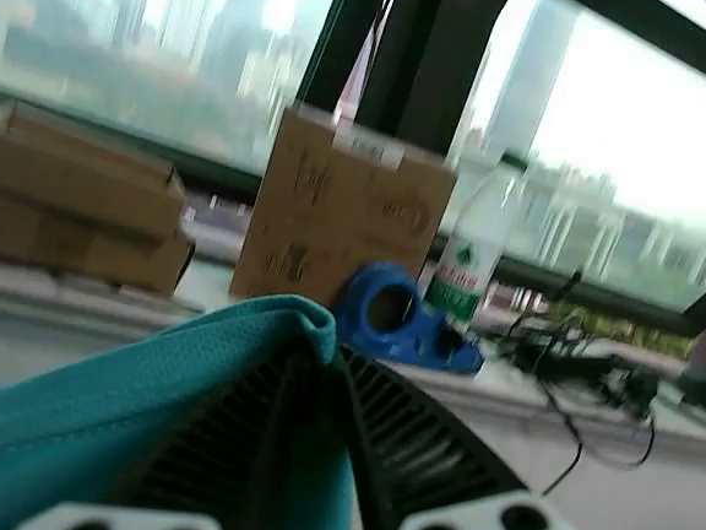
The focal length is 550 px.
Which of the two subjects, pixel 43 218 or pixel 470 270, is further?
pixel 470 270

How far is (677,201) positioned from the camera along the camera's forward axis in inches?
37.02

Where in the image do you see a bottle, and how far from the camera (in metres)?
(470, 259), 0.618 metres

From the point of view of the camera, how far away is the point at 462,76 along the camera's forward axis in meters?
0.640

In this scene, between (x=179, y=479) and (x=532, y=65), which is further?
(x=532, y=65)

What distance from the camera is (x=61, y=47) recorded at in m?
0.685

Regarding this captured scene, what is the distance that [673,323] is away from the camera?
3.320ft

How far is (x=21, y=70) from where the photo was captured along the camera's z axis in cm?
68.3

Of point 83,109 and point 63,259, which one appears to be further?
point 83,109

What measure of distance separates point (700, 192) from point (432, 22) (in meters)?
0.624

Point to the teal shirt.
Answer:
(121,400)

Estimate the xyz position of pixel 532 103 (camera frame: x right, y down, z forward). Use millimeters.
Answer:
(268, -241, 821)

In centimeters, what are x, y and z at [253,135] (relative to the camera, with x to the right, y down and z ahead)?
(-13.7, -17.8, 76.3)

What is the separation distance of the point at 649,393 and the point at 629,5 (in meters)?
0.511

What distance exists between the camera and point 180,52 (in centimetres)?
71.5

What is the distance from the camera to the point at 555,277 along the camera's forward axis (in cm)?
91.9

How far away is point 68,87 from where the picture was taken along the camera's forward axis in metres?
0.699

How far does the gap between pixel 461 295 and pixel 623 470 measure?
10.22 inches
